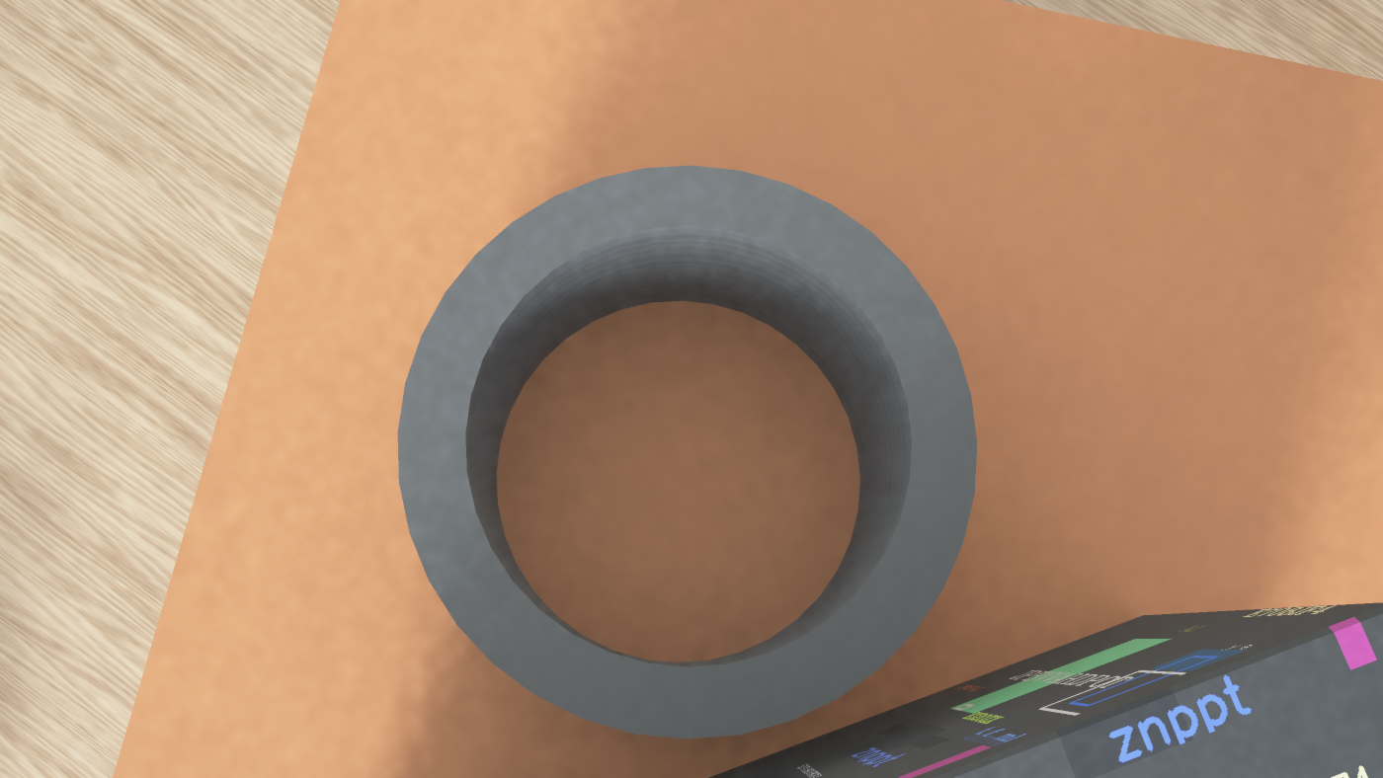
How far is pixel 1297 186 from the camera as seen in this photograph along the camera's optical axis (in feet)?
0.897

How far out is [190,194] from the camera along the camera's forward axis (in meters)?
0.732

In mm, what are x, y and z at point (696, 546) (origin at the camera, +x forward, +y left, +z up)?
(250, -1, -33)

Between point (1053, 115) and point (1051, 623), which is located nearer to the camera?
point (1051, 623)

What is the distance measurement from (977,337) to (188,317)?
57.9cm

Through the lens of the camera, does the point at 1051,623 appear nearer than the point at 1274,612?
No

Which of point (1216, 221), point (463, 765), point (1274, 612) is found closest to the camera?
point (1274, 612)

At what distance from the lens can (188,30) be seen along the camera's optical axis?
0.753 meters

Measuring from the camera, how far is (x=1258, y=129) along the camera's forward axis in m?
0.276

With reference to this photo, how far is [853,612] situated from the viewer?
0.202 meters

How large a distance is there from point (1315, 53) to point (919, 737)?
0.748 m

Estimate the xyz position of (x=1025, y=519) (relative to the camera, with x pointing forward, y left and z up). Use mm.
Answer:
(255, -70, -28)

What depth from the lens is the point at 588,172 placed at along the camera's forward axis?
0.873 ft

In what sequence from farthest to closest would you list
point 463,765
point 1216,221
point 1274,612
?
point 1216,221
point 463,765
point 1274,612

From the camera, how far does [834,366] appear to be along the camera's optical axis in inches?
9.79

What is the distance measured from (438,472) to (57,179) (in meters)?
0.642

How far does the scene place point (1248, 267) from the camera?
269 millimetres

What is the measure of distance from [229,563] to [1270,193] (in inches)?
9.41

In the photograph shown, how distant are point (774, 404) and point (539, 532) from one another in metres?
0.056

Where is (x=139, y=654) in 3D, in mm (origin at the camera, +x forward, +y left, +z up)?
(676, 308, -148)

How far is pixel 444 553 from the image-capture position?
0.657ft

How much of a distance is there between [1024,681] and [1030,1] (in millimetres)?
664
